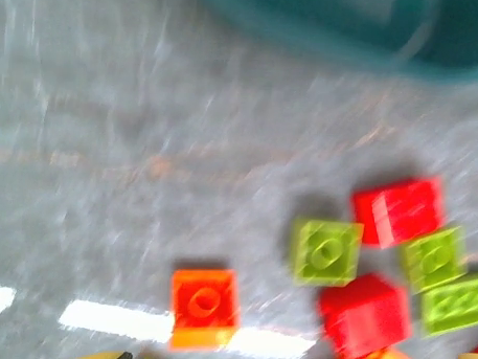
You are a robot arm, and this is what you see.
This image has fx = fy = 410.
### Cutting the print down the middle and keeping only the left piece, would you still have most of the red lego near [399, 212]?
no

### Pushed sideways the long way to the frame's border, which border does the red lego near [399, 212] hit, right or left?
left

